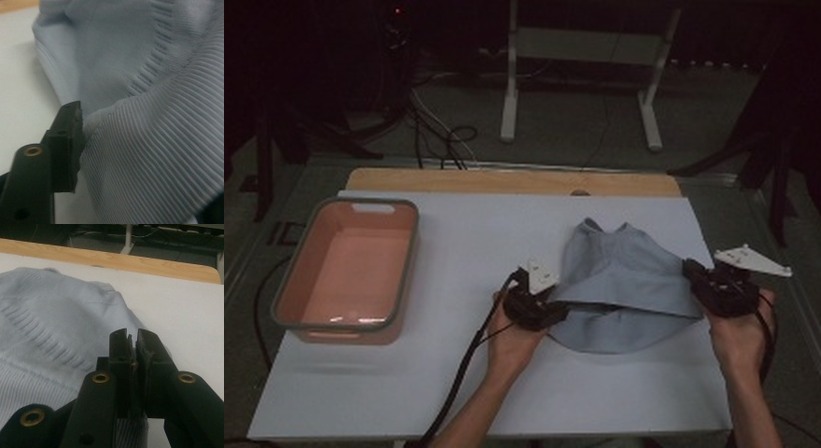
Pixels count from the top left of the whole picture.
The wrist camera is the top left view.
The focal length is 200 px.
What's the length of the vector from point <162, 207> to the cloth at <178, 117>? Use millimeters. It comes to 30 millimeters.
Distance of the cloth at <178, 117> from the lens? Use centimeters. Estimated at 6.6 centimeters.
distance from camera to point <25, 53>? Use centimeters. I'd estimate 23.5 centimeters.
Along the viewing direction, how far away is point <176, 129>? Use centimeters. It's about 6.6 centimeters away.
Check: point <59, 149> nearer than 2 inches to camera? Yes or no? no
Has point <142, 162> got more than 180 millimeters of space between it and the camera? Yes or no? no
